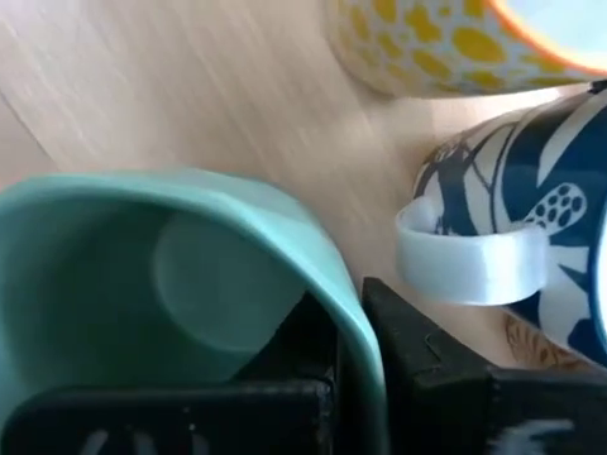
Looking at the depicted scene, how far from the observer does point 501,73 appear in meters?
0.092

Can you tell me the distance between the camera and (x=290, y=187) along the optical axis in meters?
0.180

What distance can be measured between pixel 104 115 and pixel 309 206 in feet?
0.297

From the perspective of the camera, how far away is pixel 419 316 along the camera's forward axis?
0.082 metres

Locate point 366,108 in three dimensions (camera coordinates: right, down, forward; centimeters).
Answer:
(2.8, -5.3, 18.2)

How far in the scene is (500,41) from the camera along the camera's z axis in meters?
0.079

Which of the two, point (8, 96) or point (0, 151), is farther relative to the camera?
point (0, 151)

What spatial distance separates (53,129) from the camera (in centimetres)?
15.7

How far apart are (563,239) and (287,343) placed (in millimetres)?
75

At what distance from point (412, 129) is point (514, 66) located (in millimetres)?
103

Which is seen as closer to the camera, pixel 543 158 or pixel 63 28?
pixel 543 158

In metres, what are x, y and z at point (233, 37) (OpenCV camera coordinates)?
(-0.028, -0.077, 0.166)

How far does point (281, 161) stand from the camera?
17.8 cm

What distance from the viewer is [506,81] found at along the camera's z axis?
9.6 cm

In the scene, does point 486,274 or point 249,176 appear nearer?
point 486,274

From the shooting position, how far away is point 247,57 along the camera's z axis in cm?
16.8
